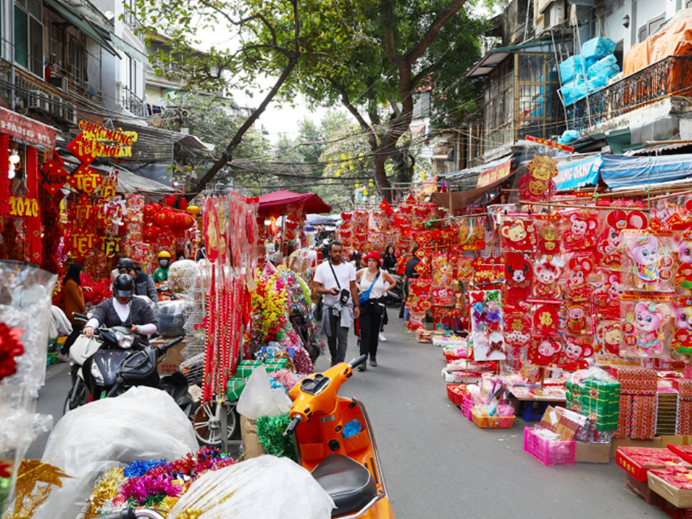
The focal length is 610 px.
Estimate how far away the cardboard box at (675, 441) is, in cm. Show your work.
Edges: (660, 441), (687, 440)
Physical span ≈ 25.1 cm
Apparent span = √((687 − 660)² + (441 − 440)²) = 27 px
Distance = focal length × physical span ÷ apparent span = 610 × 25.1 ÷ 27 = 567.1 cm
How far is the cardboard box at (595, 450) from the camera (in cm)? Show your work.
Edges: (575, 451), (610, 454)
Physical span ≈ 31.8 cm
Apparent span = √((610 − 575)² + (454 − 451)²) = 35 px
Distance = focal length × physical span ÷ apparent span = 610 × 31.8 ÷ 35 = 554.2 cm
